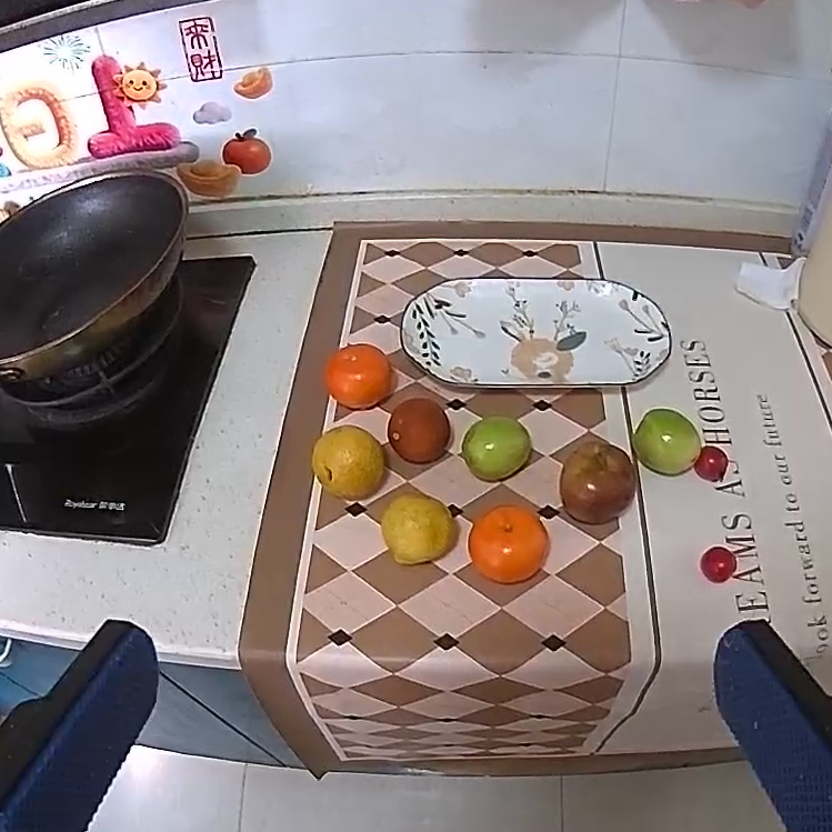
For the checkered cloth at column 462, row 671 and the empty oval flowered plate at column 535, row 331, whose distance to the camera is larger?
the empty oval flowered plate
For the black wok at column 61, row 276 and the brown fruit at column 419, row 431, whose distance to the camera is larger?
the black wok
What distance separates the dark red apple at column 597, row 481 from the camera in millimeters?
537 mm
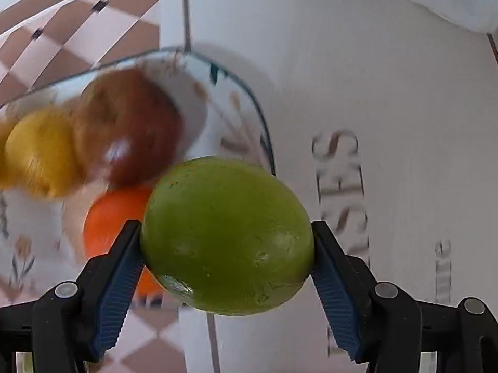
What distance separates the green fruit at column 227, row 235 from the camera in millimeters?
89 mm
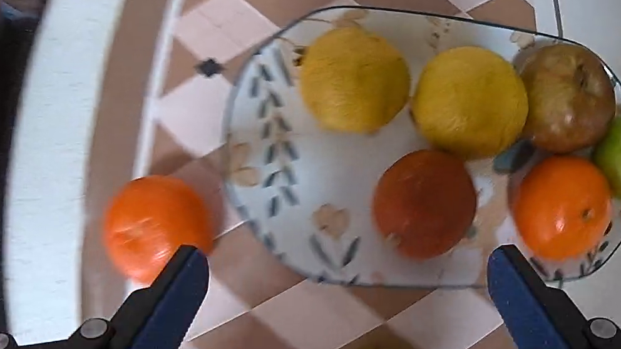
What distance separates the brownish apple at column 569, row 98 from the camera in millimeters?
180 mm
